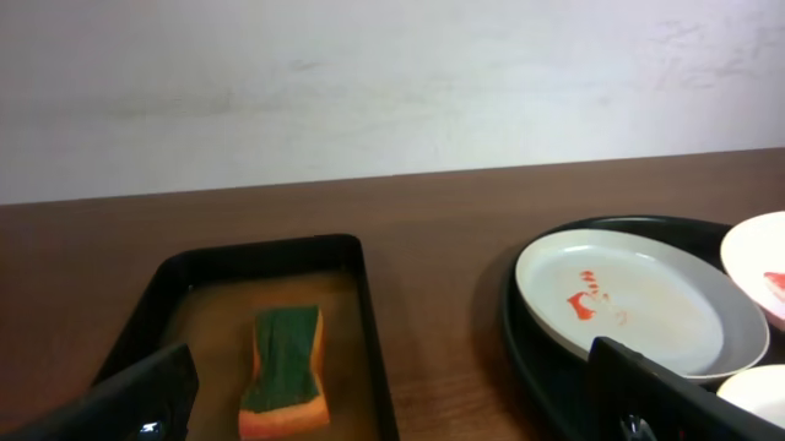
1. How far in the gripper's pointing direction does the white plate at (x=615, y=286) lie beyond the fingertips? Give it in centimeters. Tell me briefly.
23.7 cm.
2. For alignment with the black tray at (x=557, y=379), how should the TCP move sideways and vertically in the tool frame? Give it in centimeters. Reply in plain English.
Needs 11.8 cm to the right and 15.5 cm down to point at the black tray at (x=557, y=379).
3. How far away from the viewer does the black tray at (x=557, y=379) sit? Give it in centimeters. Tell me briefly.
Close to 28.5 cm.
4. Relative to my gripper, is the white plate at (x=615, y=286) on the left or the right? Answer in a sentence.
The answer is right.
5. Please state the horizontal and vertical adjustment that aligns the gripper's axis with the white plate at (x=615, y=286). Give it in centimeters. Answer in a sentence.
Aligning the claw with the white plate at (x=615, y=286) in the gripper frame takes 20.8 cm to the right and 14.6 cm down.
